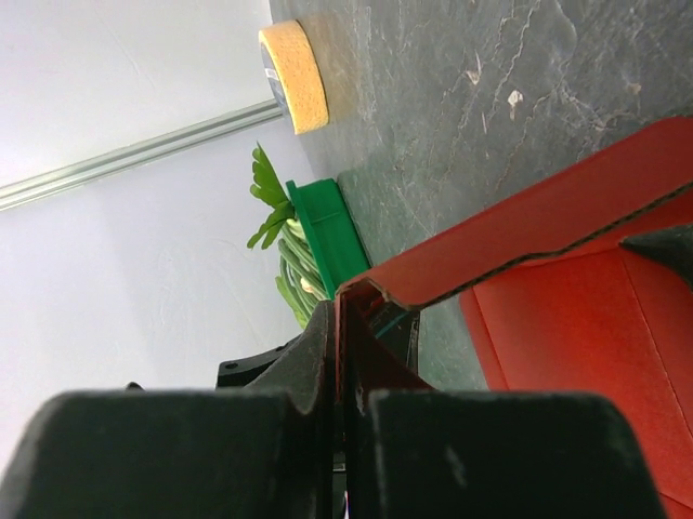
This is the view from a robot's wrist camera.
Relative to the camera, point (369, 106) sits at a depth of 29.3cm.
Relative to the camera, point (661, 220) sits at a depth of 10.2cm.
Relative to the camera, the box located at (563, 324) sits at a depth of 15.6cm.
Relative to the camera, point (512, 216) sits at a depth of 10.0cm.
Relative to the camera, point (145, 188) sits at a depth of 78.7cm.
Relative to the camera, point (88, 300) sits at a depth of 75.8cm.
